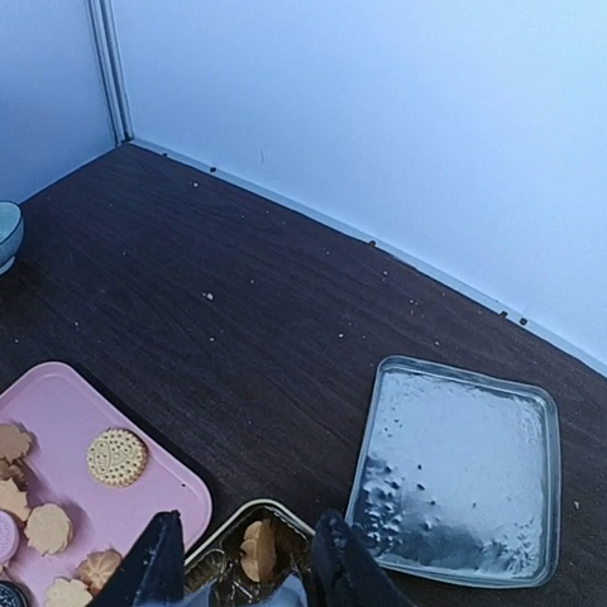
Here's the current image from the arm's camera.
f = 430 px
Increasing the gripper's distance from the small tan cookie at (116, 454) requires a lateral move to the right.
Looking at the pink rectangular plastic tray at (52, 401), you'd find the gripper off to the right in this shot.
